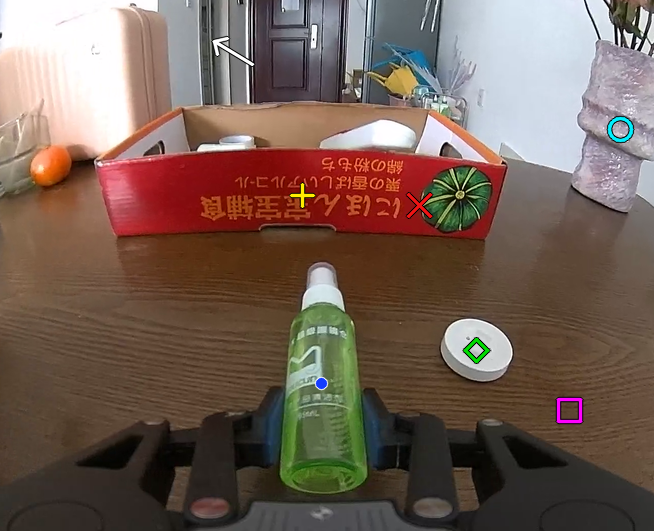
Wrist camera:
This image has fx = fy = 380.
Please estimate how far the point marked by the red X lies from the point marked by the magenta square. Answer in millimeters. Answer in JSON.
{"answer_mm": 185}
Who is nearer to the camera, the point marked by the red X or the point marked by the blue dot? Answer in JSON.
{"answer": "point marked by the blue dot"}
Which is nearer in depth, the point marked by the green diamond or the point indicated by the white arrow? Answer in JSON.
{"answer": "point marked by the green diamond"}
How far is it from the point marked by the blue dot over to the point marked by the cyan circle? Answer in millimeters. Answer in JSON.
{"answer_mm": 524}
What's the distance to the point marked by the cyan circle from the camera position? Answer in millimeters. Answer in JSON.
{"answer_mm": 373}
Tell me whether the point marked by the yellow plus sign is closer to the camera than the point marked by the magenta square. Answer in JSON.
{"answer": false}
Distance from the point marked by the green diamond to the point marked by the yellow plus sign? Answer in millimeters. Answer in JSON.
{"answer_mm": 167}
